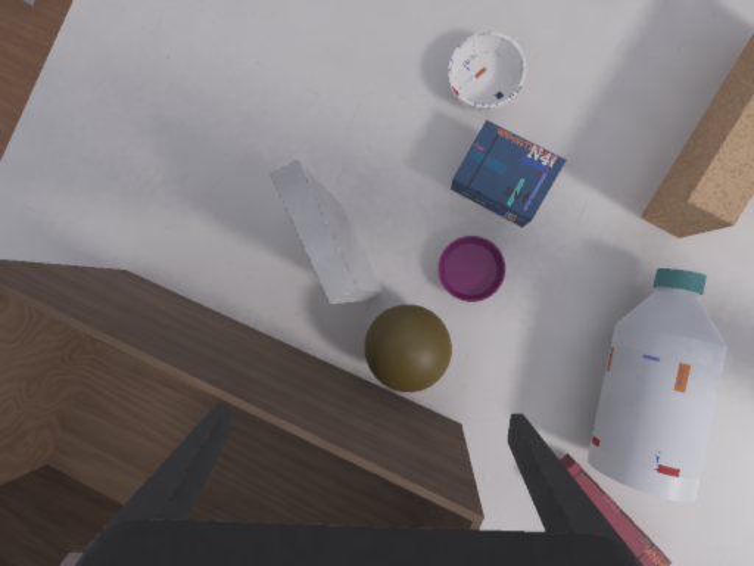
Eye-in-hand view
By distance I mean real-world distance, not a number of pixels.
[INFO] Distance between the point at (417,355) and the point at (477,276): 3.8 inches
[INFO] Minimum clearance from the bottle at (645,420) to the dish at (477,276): 3.4 inches
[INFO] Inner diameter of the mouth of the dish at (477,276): 2.0 inches
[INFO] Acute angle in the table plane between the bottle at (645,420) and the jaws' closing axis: 80 deg
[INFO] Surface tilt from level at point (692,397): 10 deg
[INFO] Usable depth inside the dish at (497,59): 0.7 inches
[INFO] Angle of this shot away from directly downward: 7 deg
